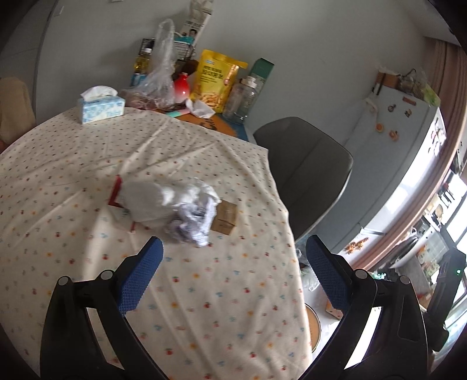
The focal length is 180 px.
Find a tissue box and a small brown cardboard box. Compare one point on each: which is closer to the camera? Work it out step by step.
Tissue box: pixel (101, 107), depth ≈ 35.1 cm
Small brown cardboard box: pixel (224, 218), depth ≈ 25.2 cm
Depths: 25.2 < 35.1
Answer: small brown cardboard box
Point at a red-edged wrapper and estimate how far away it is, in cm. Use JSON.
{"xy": [114, 193], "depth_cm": 20.8}
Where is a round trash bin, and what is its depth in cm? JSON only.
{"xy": [314, 329], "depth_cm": 45.9}
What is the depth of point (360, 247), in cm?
94.2
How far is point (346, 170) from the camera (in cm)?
57.5
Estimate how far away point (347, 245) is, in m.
0.889
